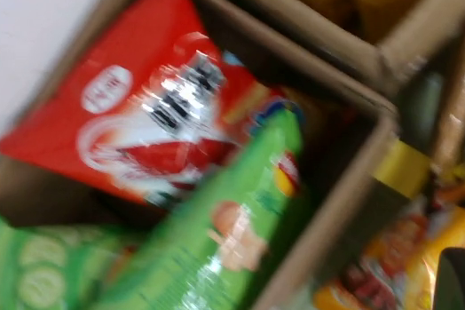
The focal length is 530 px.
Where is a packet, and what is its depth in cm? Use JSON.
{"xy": [173, 304], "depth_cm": 31.9}
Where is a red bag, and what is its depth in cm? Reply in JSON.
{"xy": [151, 111], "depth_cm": 33.9}
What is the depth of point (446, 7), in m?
0.299
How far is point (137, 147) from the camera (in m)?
0.346
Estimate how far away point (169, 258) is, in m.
0.324
